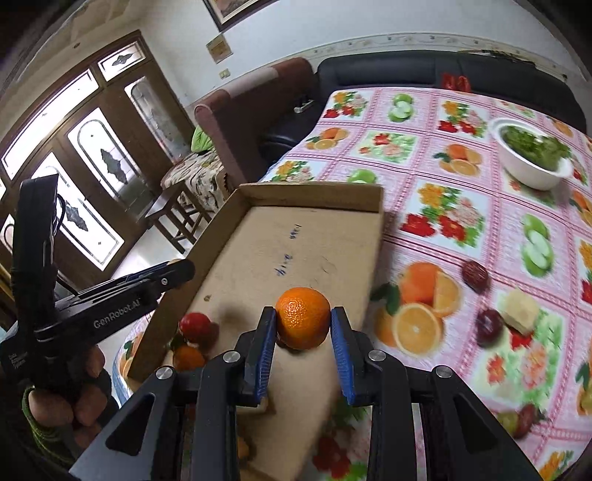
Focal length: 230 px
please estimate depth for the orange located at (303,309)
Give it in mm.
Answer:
116 mm
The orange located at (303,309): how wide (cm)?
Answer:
2.7 cm
